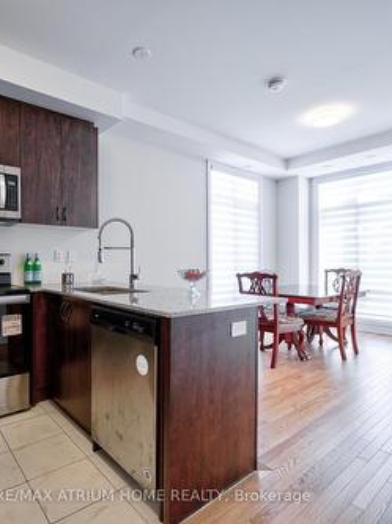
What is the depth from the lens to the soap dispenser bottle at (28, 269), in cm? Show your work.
Edges: (28, 253), (28, 284)
Physical span across the view ≈ 28.7 cm
Apparent span = 284 - 253 = 31 px
Focal length ≈ 320 px
Distance from the camera = focal length × physical span / apparent span = 320 × 28.7 / 31 = 296.3 cm
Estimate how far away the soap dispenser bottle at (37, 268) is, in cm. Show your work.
Edges: (37, 253), (37, 284)
Physical span across the view ≈ 29.1 cm
Apparent span = 284 - 253 = 31 px
Distance from the camera = focal length × physical span / apparent span = 320 × 29.1 / 31 = 300.4 cm
